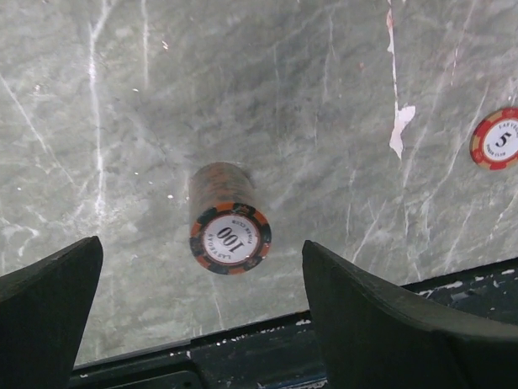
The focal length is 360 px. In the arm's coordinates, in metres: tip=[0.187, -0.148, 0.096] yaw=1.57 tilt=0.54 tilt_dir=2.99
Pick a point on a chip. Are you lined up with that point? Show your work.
Chip: pixel (504, 134)
Spot straight below the gripper: (198, 224)
Gap right in the image ≈ 0.196 m
Gap up in the image ≈ 0.032 m
Image right, in the arm's axes = (cos(yaw), sin(yaw)) = (cos(1.57), sin(1.57)) = (0.001, 1.000)
Image up, in the arm's axes = (-sin(yaw), cos(yaw)) = (-1.000, 0.001)
Move = gap right · image right + gap up · image up = 0.196 · (0.001, 1.000) + 0.032 · (-1.000, 0.001) = (-0.032, 0.196) m
New position = tip + move = (0.187, -0.148) + (-0.032, 0.196) = (0.155, 0.048) m
Length of the move = √((-0.032)² + 0.196²) = 0.199 m
Lined up (within 0.02 m)? 0.199 ≥ 0.02, so no
